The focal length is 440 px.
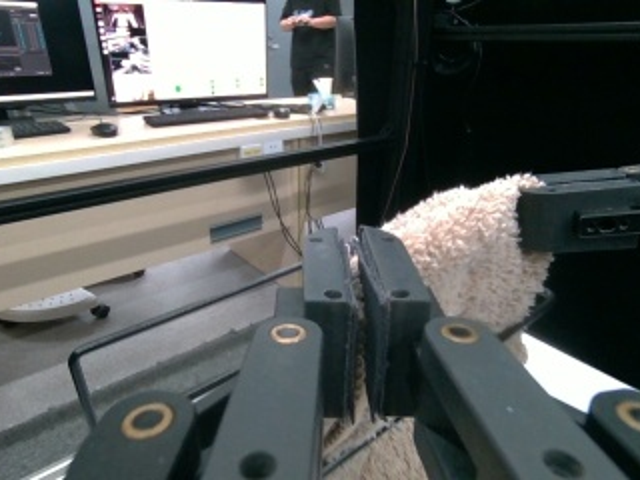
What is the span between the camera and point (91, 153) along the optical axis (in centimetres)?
114.5

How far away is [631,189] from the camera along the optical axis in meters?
0.15

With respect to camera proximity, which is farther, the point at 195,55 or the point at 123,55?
the point at 195,55

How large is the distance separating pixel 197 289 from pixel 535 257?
1845 mm

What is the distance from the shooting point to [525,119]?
1.28m

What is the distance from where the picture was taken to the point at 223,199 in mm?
1491

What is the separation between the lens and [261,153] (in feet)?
4.83

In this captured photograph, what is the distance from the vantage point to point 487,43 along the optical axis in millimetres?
1300

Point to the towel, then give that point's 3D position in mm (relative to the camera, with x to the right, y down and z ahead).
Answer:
(471, 249), at (53, 3, 154)

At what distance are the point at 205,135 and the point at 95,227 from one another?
432mm

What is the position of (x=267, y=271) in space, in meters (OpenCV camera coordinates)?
(-0.245, 0.142, 1.986)

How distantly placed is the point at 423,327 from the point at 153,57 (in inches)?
65.17

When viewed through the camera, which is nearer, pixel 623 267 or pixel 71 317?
pixel 623 267

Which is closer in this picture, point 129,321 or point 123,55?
point 123,55

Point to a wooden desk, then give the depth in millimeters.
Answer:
[81, 151], 1141 millimeters

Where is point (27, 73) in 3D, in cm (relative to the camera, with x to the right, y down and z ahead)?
(-92.5, -52.7, 132.6)

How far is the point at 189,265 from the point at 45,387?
0.85m

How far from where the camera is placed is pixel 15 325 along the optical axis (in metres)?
1.61

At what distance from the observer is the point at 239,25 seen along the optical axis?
1613 mm
